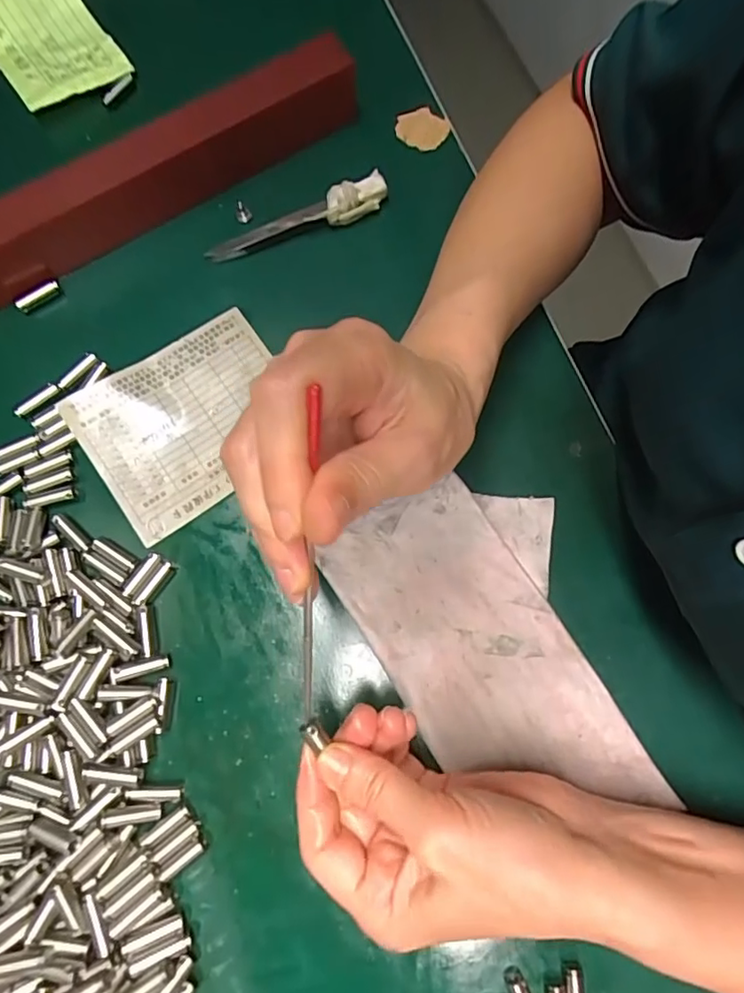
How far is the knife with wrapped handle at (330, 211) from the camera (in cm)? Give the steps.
Endpoints: (213, 262), (385, 179)
Actual size ≈ 10.7 cm
Size in pixels = √((385 - 213)² + (262 - 179)²) = 191 px
Focal length ≈ 570 px
Depth = focal length × actual size / size in pixels = 570 × 10.7 / 191 = 31.9 cm
